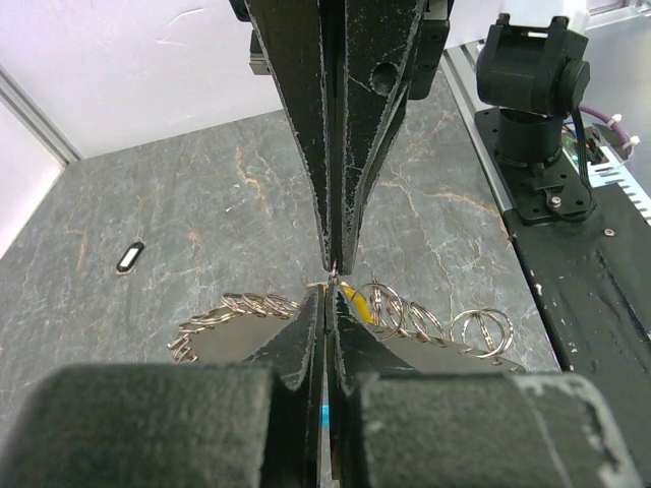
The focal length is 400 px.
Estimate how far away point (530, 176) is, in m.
0.42
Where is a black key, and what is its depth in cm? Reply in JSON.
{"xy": [130, 257], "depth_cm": 51.4}
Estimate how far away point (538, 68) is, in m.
0.33
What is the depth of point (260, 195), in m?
0.53
